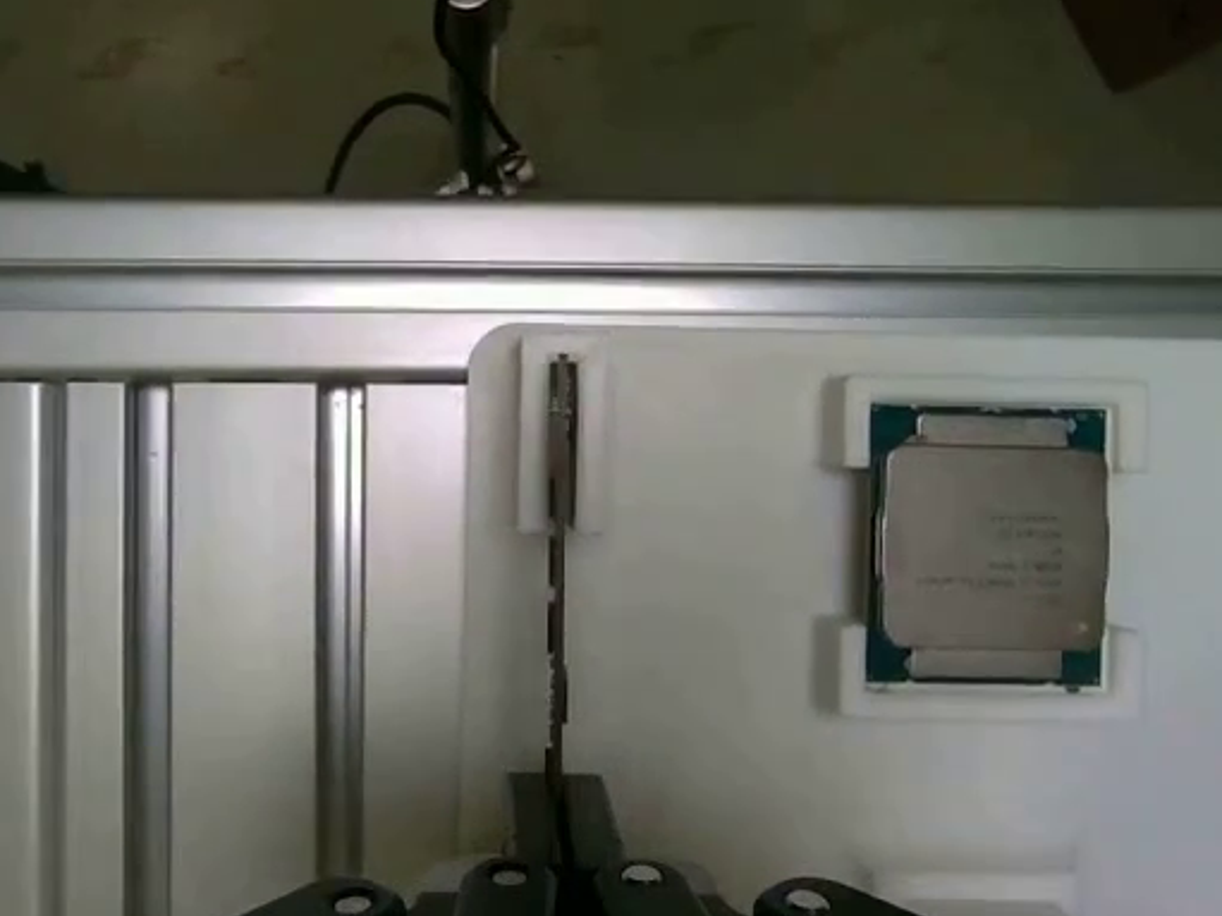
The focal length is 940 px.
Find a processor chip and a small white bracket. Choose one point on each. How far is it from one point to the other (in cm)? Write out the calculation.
Processor chip: at (991, 572), depth ~ 17.1 cm
Small white bracket: at (539, 350), depth ~ 16.3 cm
Gap across the image ~ 9.2 cm
Depth gap = 17.1 - 16.3 = 0.8 cm
Distance = sqrt(gap across the image**2 + depth gap**2) = sqrt(9.2**2 + 0.8**2) = 9.2 cm
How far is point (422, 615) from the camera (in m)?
0.19
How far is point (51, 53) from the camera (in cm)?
104.5
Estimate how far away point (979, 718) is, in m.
0.18
